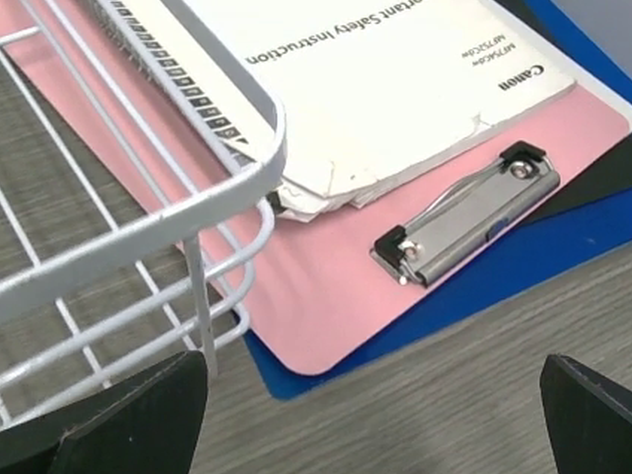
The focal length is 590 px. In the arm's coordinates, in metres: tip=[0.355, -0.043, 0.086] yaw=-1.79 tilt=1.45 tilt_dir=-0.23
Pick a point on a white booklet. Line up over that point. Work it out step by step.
White booklet: pixel (389, 73)
Where the gripper would land: (360, 460)
Gap right in the image ≈ 0.009 m
Gap up in the image ≈ 0.188 m
Image right, in the arm's axes = (cos(yaw), sin(yaw)) = (cos(-1.79), sin(-1.79)) = (-0.217, -0.976)
Image up, in the arm's axes = (-sin(yaw), cos(yaw)) = (0.976, -0.217)
Move = gap right × image right + gap up × image up = 0.009 × (-0.217, -0.976) + 0.188 × (0.976, -0.217) = (0.182, -0.050) m
New position = tip + move = (0.355, -0.043) + (0.182, -0.050) = (0.537, -0.093) m
Distance to move = √(0.182² + (-0.050)²) = 0.189 m
Lined up before moving (within 0.02 m)? 0.189 ≥ 0.02, so no
